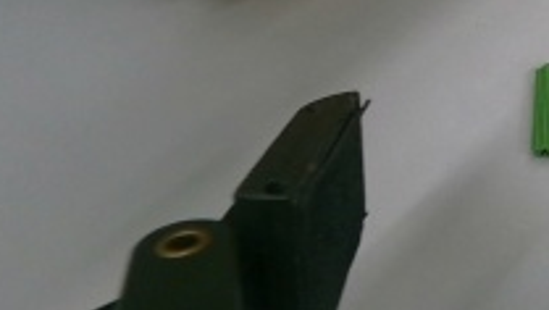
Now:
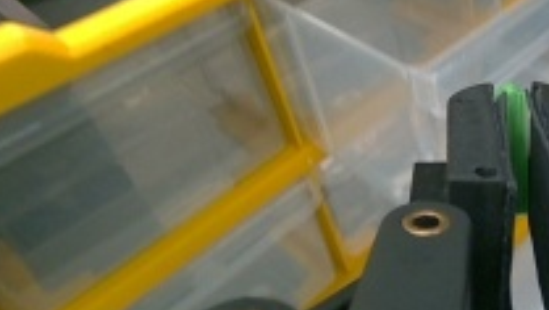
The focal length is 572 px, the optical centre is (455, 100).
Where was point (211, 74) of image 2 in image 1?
out of view
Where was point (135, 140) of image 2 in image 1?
out of view
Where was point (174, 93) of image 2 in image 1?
out of view
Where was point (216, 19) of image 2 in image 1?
out of view
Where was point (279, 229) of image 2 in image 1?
out of view
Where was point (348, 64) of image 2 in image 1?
out of view
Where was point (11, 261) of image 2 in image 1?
out of view
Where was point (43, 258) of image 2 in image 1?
out of view
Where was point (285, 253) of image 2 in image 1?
out of view
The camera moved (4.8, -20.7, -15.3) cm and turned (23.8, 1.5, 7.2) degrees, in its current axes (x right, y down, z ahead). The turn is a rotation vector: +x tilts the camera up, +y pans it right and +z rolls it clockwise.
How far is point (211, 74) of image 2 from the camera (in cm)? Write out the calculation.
Match in image 1: out of view, so can't triangulate
Depth by eye ≈ 21.3 cm
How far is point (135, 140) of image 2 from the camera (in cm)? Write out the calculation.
Match in image 1: out of view, so can't triangulate
Depth by eye ≈ 20.1 cm
